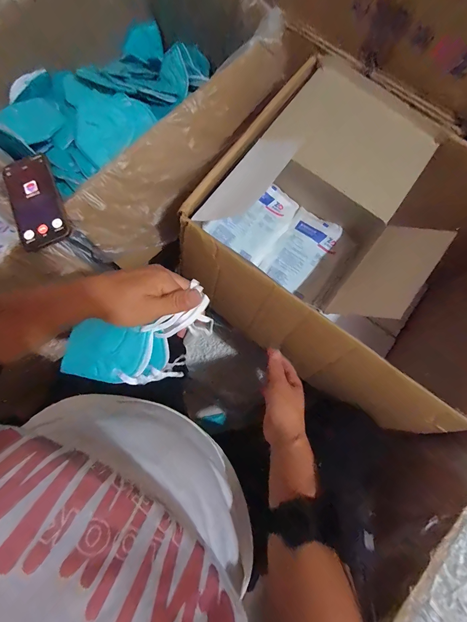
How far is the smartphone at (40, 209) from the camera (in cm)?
44.4
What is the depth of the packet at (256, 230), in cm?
55.3
